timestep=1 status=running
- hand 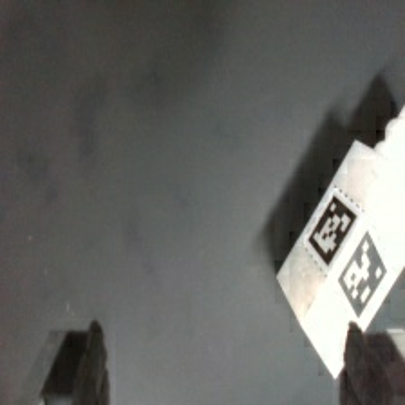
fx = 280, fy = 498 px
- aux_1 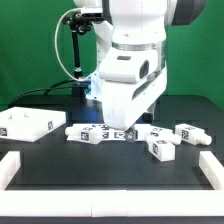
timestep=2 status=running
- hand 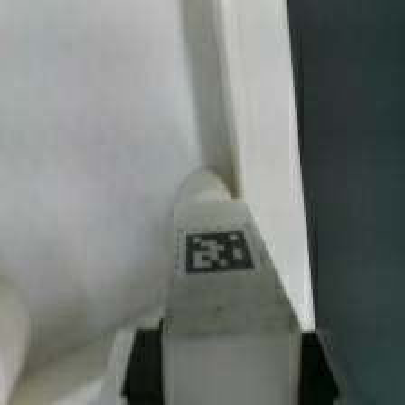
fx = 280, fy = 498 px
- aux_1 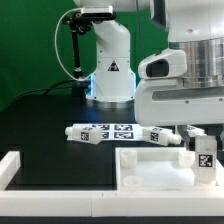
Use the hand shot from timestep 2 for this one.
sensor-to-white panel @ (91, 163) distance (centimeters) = 14.8
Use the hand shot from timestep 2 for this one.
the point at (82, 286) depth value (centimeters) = 15.7
